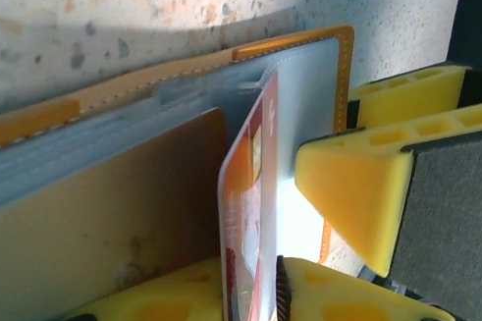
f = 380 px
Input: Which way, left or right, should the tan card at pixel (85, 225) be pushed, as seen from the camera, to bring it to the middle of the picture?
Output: right
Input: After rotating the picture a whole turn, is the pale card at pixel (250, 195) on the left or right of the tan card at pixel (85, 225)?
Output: right
